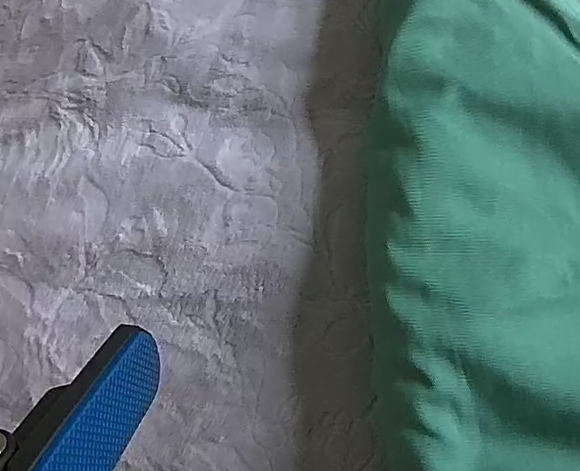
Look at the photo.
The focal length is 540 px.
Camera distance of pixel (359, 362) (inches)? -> 11.1 in
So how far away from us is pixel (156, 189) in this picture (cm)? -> 31.7 cm
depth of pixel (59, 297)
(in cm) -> 31.5 cm
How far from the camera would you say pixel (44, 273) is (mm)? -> 319 mm
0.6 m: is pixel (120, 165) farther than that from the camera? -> no
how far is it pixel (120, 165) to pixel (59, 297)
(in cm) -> 9.1 cm
